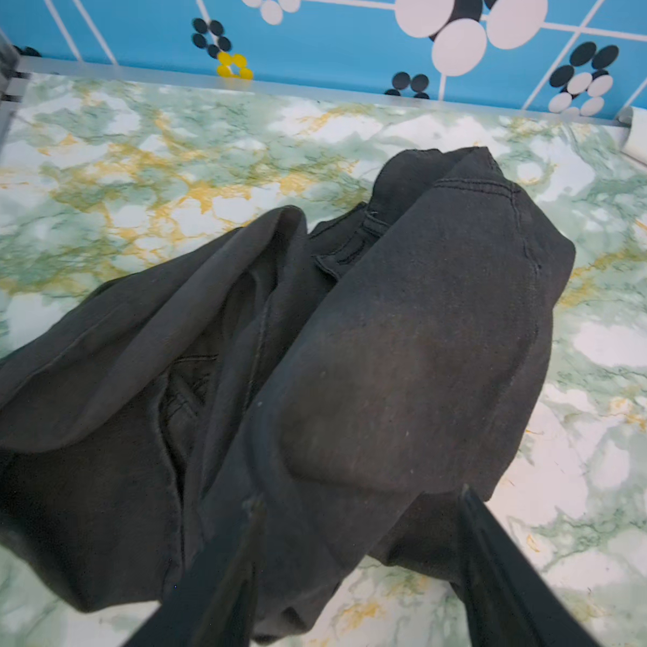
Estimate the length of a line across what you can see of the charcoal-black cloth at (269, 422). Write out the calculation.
Real size ≈ 35.8 cm
Edges: (18, 556), (574, 260)
Size in pixels = √((574 − 18)² + (556 − 260)²) = 630 px
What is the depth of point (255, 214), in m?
0.323
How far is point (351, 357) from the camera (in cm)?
15.3
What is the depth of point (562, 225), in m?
0.358
